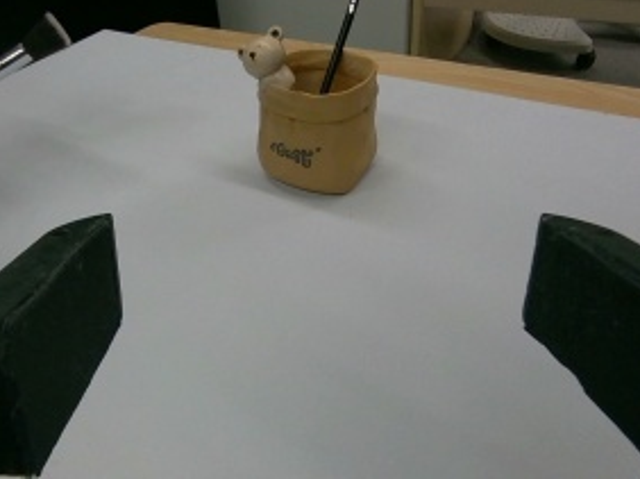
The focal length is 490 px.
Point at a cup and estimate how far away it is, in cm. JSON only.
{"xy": [316, 128], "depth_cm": 30.5}
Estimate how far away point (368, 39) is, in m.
1.571
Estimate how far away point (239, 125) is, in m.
0.430
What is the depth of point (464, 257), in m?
0.282
